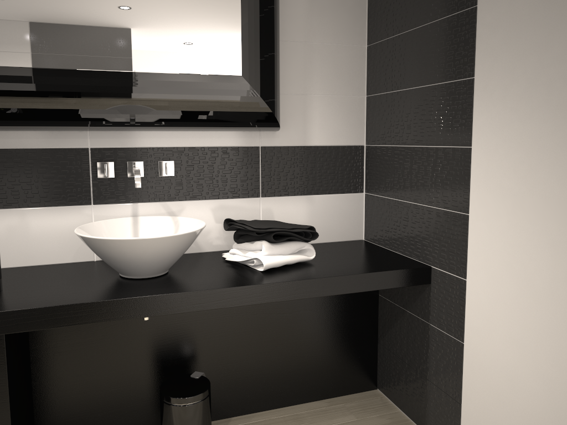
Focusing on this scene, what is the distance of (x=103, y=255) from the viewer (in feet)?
6.59

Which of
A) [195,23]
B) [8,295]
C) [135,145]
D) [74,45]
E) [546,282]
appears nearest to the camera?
[546,282]

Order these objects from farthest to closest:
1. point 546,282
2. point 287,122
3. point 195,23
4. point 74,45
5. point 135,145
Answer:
point 287,122
point 135,145
point 195,23
point 74,45
point 546,282

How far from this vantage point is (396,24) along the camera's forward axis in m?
2.49

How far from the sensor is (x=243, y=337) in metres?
2.53

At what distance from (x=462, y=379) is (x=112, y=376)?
5.27ft

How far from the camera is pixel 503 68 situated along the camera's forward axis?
6.03 feet

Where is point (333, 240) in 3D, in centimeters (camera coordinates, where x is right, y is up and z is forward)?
(29, -26, 285)

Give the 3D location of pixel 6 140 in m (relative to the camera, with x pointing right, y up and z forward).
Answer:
(-1.27, 0.26, 2.25)

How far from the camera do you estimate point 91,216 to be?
2400 mm

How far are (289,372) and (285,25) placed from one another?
1.86 metres

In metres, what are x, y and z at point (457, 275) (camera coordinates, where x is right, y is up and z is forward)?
(0.75, -0.34, 2.13)

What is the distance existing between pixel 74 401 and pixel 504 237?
2028mm

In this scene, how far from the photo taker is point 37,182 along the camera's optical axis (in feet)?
7.56

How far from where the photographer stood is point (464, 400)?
6.97 feet

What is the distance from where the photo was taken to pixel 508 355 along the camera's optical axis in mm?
1873

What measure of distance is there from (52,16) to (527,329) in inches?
87.4

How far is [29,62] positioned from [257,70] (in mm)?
979

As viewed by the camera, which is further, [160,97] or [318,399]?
[318,399]

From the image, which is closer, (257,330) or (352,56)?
(257,330)

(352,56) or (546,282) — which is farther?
(352,56)

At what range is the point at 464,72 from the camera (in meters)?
2.03

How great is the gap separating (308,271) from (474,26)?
4.06 feet
